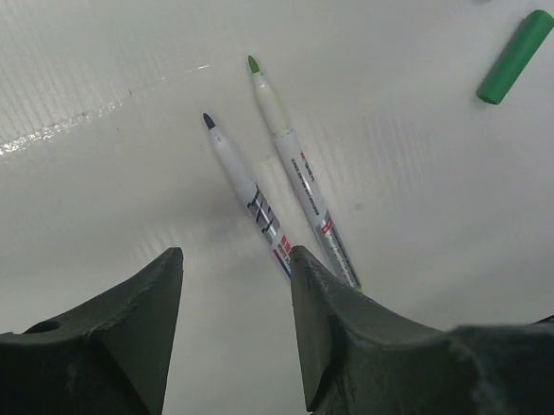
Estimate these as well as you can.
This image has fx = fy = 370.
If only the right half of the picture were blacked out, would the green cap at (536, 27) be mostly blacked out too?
yes
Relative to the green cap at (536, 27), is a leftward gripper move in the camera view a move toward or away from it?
away from
